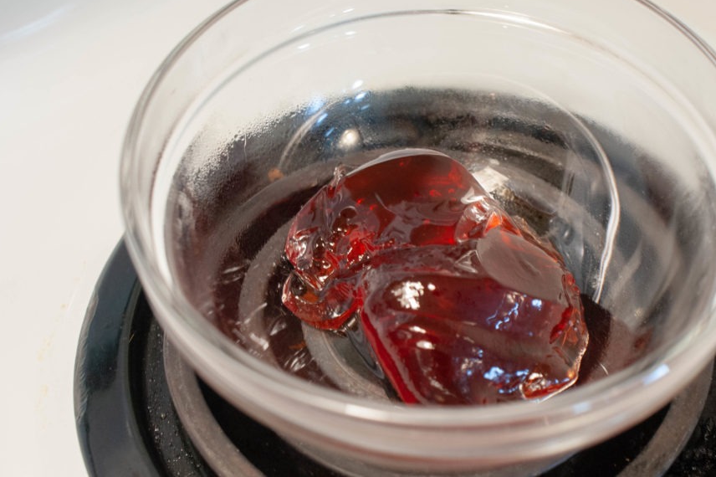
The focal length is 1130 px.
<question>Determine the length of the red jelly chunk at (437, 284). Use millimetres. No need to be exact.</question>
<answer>about 87 mm</answer>
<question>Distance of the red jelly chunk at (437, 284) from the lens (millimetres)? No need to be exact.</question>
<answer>about 299 mm</answer>
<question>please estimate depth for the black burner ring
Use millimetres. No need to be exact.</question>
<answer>about 292 mm</answer>
